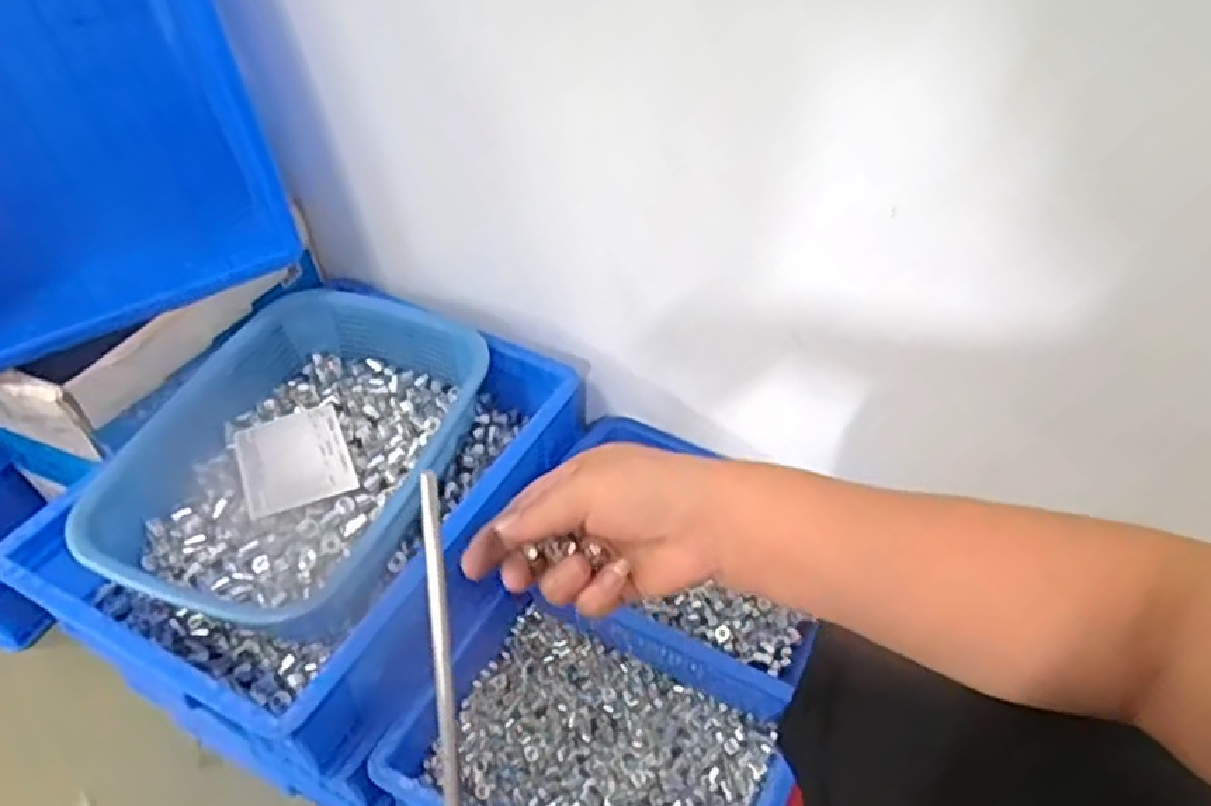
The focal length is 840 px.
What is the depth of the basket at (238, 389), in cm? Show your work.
Edge pixels: (374, 296), (194, 612)
True size: about 32.7 cm
Size in pixels = sqrt((374 - 194)^2 + (612 - 296)^2) = 364 px
Depth = focal length * true size / size in pixels = 840 * 32.7 / 364 = 75.5 cm
